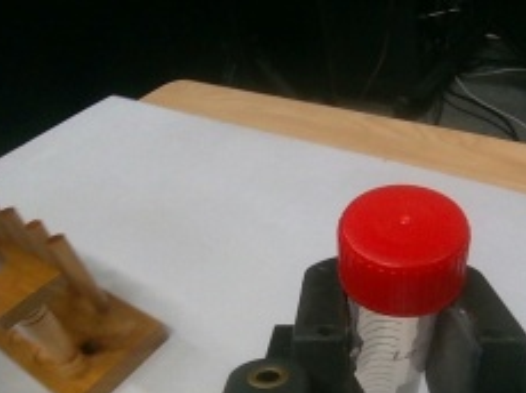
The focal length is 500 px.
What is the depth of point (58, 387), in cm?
27.8
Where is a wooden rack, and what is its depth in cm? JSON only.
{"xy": [42, 277], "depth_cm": 23.7}
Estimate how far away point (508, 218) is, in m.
0.346
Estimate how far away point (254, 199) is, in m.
0.409
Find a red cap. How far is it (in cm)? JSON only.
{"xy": [403, 227], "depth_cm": 7.0}
